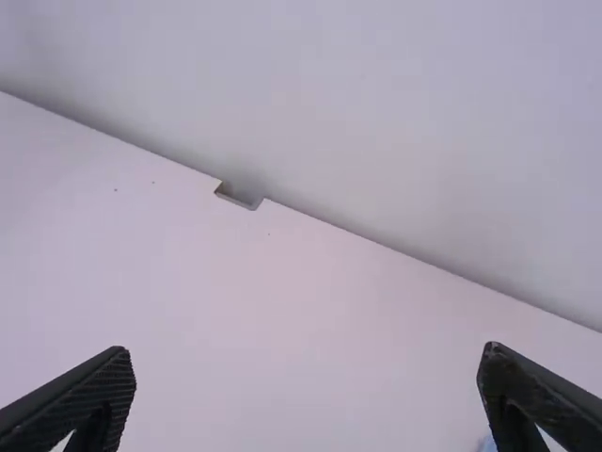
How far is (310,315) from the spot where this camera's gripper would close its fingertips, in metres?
0.321

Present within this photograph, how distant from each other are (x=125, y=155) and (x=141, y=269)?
0.208 metres

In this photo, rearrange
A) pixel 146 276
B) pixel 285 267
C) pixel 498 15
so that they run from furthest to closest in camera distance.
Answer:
pixel 285 267
pixel 146 276
pixel 498 15

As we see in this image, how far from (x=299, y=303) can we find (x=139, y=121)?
0.368 metres

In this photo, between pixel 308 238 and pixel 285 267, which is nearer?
pixel 285 267

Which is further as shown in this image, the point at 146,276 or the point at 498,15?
the point at 146,276

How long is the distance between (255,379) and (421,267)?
0.852ft

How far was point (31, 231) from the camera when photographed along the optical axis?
1.380 ft

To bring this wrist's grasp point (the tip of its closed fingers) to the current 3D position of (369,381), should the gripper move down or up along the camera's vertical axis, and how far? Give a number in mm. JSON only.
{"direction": "down", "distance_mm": 118}

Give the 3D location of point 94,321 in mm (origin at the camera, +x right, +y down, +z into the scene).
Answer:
(-206, 91, 364)

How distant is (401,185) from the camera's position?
0.456 metres

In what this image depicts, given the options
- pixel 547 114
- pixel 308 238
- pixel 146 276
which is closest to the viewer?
pixel 547 114

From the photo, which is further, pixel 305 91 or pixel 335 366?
pixel 305 91

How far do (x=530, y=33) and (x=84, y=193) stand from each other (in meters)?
0.517

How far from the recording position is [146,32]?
17.58 inches

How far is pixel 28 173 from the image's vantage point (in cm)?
47.8

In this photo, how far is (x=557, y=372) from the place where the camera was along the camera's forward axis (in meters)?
0.413

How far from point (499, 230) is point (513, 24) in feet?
0.743

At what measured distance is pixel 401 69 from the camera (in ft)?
1.208

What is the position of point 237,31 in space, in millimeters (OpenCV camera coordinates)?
(-71, -219, 405)

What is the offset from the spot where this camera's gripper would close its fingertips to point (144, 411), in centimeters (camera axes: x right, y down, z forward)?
(-13.8, 12.3, 22.4)

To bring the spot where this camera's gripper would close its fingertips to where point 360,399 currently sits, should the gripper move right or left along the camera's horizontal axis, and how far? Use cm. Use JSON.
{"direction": "right", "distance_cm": 5.6}

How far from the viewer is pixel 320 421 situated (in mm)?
338

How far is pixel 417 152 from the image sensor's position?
16.51 inches

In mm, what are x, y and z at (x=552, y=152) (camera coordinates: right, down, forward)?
(250, -78, 364)

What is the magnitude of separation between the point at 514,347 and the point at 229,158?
1.438 ft

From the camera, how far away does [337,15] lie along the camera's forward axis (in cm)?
35.8
